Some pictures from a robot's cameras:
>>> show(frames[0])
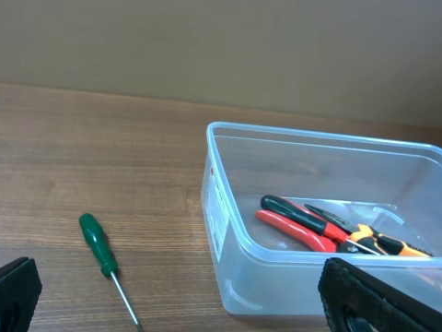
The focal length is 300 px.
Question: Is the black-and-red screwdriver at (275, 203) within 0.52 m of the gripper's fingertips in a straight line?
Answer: Yes.

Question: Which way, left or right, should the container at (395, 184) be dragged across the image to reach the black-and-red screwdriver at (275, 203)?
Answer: Left.

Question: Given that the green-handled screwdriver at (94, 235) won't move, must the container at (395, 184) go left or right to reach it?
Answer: Left.

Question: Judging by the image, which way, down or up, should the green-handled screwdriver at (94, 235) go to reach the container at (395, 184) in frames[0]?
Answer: Up.

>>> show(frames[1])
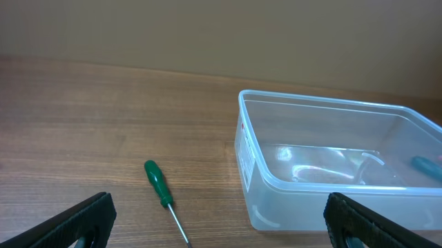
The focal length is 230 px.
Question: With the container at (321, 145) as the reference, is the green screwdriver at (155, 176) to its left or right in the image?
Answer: Left.

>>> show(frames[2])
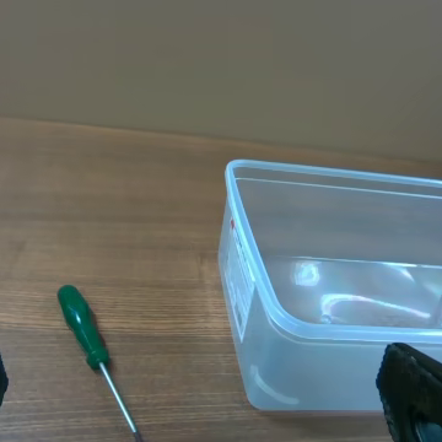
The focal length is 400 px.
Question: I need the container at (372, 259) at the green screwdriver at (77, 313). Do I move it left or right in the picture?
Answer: Left.

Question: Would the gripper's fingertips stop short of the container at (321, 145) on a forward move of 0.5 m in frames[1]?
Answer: No.

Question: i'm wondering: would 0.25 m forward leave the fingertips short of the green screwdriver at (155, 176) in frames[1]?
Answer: No.

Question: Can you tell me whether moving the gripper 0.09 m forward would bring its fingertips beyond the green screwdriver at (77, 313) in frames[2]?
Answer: No.

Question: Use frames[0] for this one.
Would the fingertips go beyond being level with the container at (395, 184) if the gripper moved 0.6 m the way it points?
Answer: Yes.

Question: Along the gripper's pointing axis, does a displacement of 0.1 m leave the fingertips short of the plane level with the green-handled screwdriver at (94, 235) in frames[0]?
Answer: Yes.

